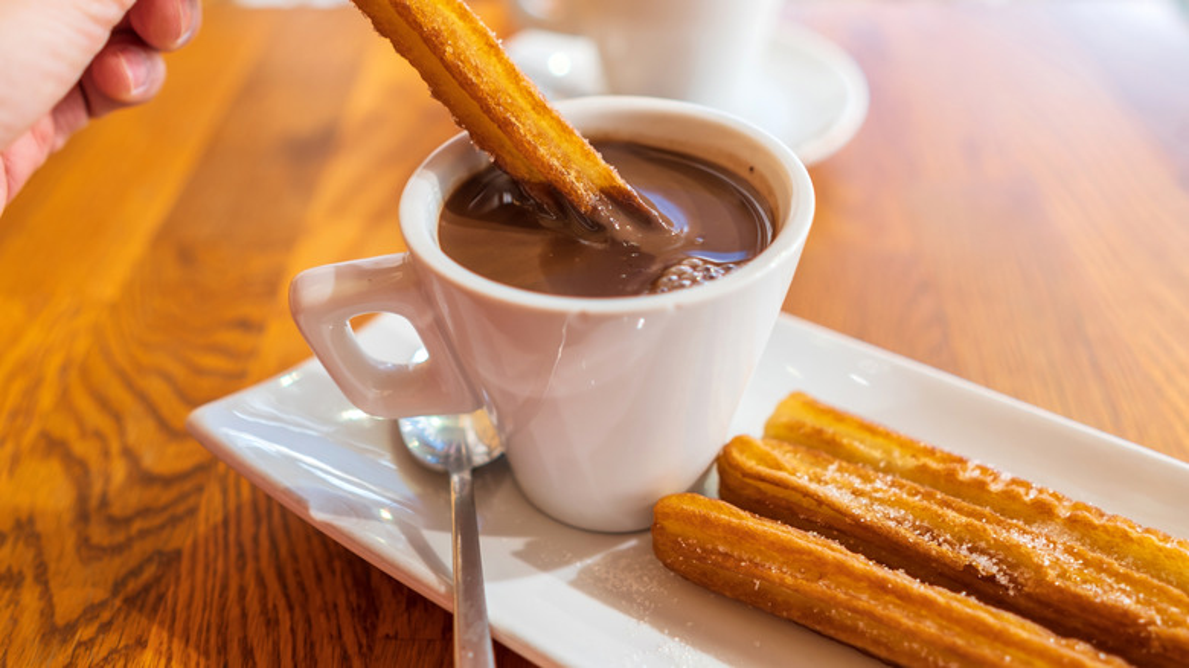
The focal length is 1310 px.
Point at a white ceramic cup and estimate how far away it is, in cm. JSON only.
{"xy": [573, 353], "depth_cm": 24.5}
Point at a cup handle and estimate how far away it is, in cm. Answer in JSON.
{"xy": [363, 369], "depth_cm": 28.4}
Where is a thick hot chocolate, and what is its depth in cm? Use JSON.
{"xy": [608, 267], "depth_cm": 26.2}
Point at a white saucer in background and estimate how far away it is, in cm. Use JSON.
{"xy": [775, 99], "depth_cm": 46.3}
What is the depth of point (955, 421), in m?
0.30
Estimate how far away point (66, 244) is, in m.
0.39
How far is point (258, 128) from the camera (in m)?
0.45
